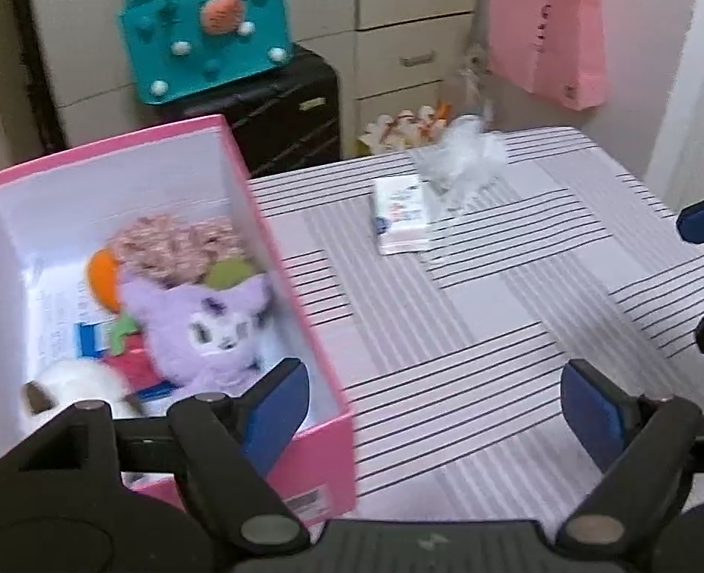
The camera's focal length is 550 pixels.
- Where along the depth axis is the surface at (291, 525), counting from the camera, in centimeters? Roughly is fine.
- Approximately 6 cm.
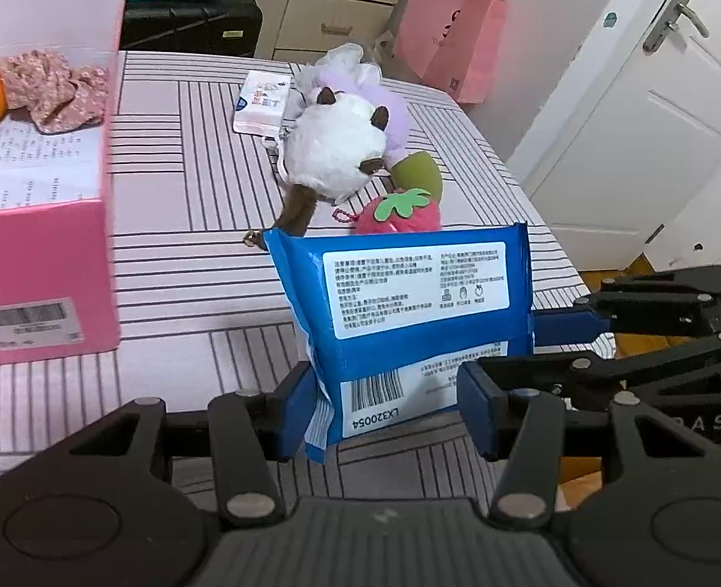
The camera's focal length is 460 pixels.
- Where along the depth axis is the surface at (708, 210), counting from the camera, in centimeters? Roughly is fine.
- Approximately 132 cm.
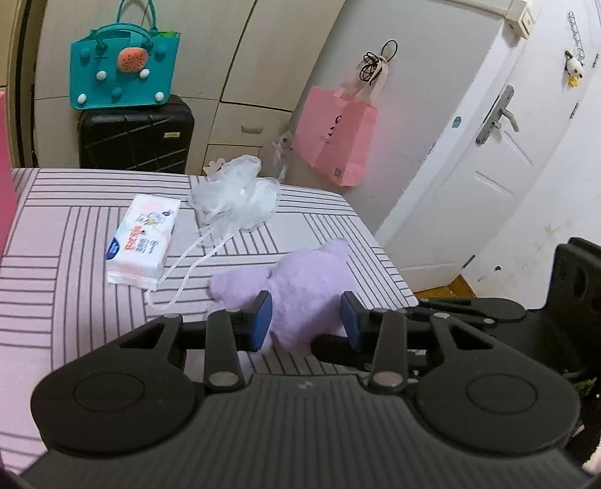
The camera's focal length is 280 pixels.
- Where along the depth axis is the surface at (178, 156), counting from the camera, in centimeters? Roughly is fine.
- Approximately 77 cm.
